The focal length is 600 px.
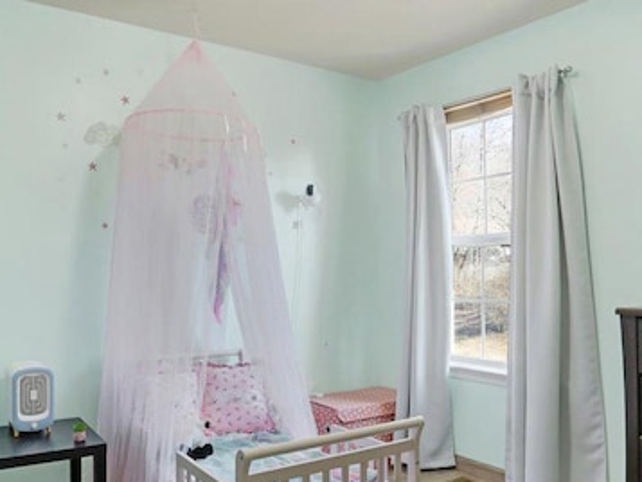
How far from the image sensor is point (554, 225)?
123 inches

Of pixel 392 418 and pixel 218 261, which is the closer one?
pixel 218 261

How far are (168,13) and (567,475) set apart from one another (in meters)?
3.23

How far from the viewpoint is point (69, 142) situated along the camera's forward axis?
10.5ft

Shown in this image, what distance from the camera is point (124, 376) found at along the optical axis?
2713mm

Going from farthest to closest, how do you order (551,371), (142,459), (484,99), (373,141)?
(373,141)
(484,99)
(551,371)
(142,459)

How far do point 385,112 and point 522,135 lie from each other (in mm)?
1259

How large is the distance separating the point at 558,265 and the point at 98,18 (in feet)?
9.08

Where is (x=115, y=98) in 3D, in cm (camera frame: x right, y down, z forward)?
(-112, -77, 336)

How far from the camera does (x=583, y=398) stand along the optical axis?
118 inches

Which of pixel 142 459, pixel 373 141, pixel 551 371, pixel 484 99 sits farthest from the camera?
pixel 373 141

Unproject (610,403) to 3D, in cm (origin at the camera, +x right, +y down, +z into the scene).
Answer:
(146, 82, 296)

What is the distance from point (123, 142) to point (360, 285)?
6.51ft

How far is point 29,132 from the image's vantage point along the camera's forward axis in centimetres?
310

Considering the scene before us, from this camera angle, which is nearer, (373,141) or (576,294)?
(576,294)

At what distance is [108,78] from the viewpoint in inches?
132

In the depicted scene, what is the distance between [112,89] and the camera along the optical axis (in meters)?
3.35

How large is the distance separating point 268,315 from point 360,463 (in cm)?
85

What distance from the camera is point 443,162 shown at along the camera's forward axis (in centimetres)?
385

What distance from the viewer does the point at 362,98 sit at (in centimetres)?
442

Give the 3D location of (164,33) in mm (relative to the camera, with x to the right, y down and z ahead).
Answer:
(-894, -1174, 3535)

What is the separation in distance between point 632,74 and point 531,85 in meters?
0.49

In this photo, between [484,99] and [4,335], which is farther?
[484,99]
